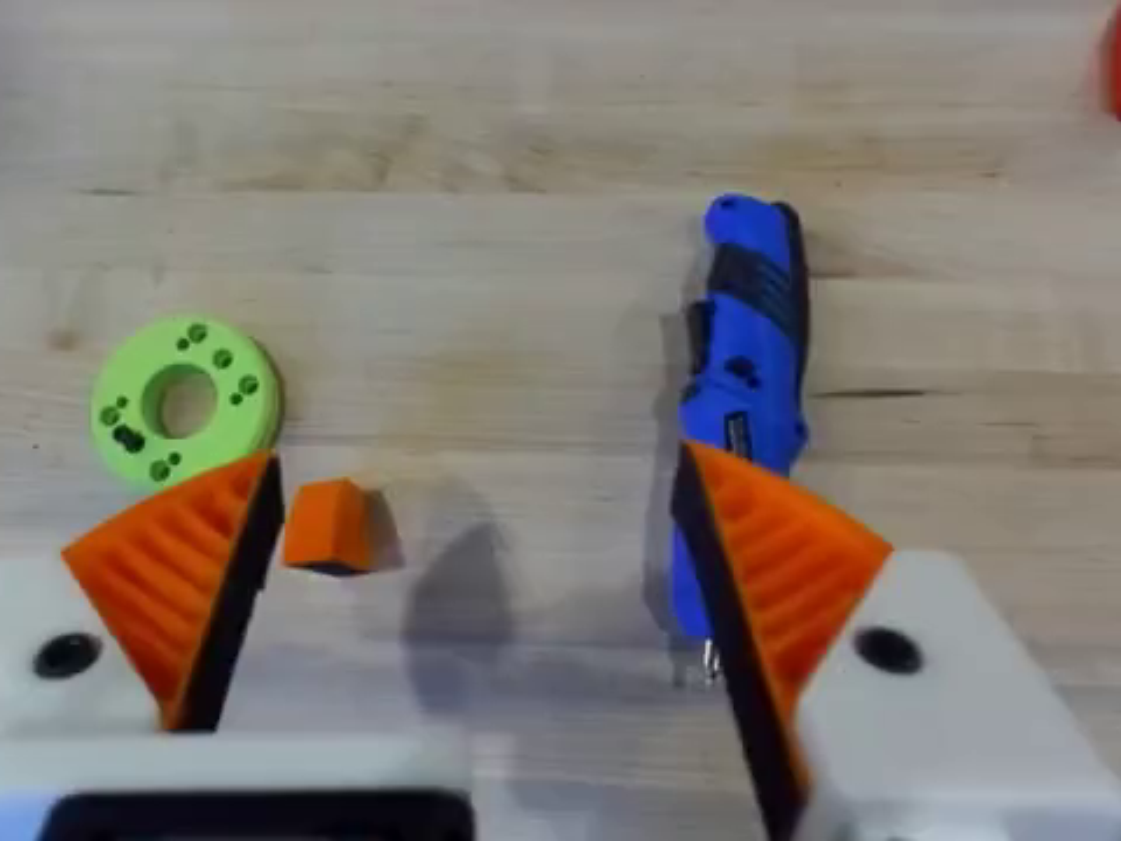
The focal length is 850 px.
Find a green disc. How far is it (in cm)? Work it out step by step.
Position in the image: (185, 346)
Opposite edges: (92, 430), (269, 363)
Size in pixels = sqrt((269 - 92)^2 + (430 - 363)^2) = 189 px
Real size ≈ 9.1 cm
Distance = focal length * real size / size in pixels = 850 * 9.1 / 189 = 40.9 cm
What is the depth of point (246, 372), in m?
0.412
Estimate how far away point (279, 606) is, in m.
0.406
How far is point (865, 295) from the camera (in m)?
0.418
